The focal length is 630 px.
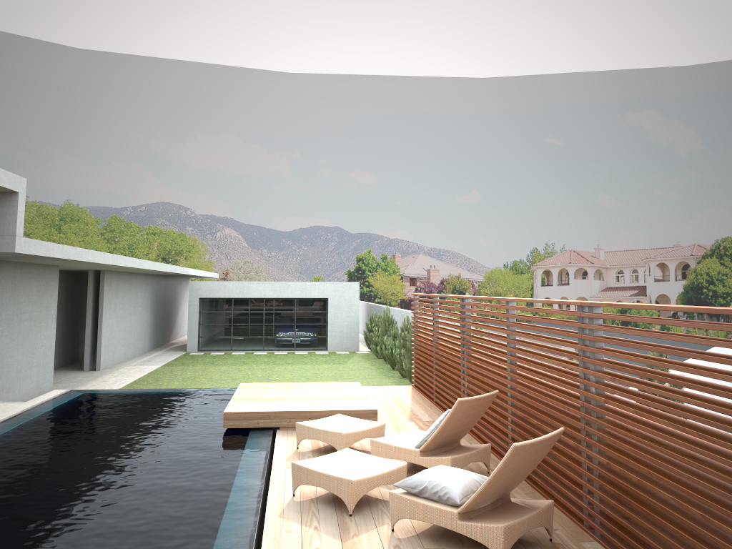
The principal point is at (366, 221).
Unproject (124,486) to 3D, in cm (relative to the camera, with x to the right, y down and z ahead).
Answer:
(-224, 246, 587)

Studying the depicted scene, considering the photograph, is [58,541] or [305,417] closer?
[58,541]

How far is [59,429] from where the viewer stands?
27.0 ft

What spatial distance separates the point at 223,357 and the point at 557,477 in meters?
19.2

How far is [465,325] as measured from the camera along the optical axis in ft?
27.6

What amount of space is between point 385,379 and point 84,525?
41.5 feet

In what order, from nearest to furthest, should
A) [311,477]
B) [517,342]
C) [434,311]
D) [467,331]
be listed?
[311,477]
[517,342]
[467,331]
[434,311]

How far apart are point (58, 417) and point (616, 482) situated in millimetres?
7748

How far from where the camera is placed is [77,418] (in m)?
8.89

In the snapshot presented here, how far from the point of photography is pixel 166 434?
314 inches

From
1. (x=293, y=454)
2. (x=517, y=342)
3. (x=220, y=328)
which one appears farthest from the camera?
(x=220, y=328)

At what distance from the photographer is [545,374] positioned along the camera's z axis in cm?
583

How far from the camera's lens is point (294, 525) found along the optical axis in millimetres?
4917

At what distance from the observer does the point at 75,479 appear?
6089 mm

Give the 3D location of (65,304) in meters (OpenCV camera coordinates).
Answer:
(-9.45, 2.60, 19.87)

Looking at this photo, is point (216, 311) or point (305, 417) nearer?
point (305, 417)

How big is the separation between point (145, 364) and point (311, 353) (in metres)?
6.47

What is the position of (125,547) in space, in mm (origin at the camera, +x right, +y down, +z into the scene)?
(-1709, 2319, 4487)

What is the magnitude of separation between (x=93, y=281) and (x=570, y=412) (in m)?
16.9

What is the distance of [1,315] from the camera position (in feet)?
40.6

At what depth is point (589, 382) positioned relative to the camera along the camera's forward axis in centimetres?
477

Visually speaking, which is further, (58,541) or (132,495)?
(132,495)

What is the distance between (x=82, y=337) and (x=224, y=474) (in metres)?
17.4
